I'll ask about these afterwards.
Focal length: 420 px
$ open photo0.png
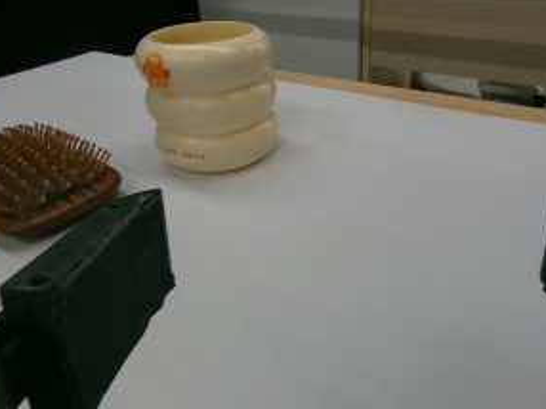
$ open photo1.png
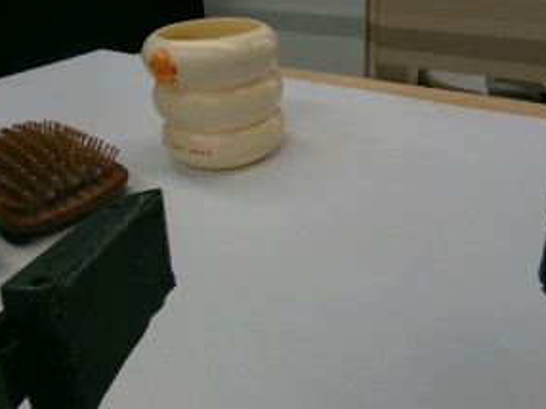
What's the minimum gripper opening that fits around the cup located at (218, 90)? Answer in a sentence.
Width-wise, the cup located at (218, 90) comes in at 9.7 centimetres.

